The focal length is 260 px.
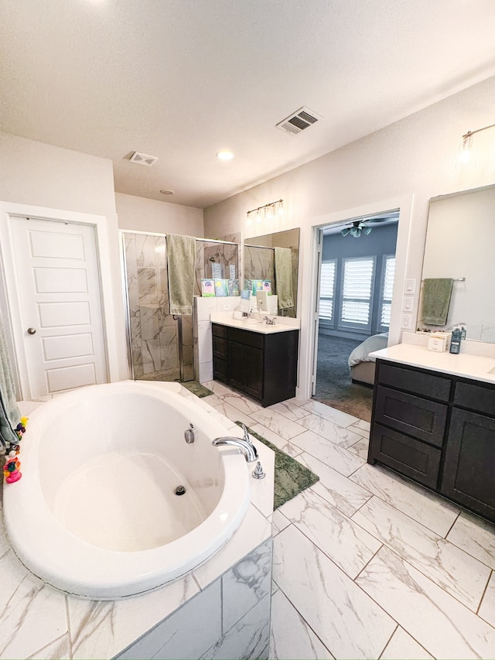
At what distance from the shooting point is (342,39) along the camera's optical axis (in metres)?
1.41

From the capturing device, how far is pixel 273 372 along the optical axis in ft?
9.46

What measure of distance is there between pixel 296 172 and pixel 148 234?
73.7 inches

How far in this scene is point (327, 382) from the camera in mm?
3623

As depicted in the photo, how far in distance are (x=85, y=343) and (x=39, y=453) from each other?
1.71 meters

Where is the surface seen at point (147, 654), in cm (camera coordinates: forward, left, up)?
(68, 26, -83)

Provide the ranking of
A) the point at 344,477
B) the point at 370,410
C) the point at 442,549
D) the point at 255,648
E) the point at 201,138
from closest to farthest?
the point at 255,648 < the point at 442,549 < the point at 344,477 < the point at 201,138 < the point at 370,410

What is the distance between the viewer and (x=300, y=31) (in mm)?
1366

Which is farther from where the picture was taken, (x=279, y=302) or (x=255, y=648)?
(x=279, y=302)

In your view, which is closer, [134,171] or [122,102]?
[122,102]

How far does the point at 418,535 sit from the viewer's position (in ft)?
4.71

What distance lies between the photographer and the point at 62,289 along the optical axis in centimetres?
271

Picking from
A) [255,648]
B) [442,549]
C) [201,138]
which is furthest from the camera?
[201,138]

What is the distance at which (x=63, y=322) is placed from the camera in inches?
109

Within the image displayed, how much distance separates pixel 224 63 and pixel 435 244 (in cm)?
184

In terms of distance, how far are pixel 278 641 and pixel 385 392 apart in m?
1.38

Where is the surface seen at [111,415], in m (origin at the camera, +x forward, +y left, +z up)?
(2.08, 1.07, -0.68)

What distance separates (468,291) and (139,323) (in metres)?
3.45

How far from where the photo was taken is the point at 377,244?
547 cm

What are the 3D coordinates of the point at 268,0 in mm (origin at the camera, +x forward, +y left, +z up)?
(1219, -98, 1515)

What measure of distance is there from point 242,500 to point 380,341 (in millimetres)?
2852

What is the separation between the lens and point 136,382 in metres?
2.24

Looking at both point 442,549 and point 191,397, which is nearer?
point 442,549
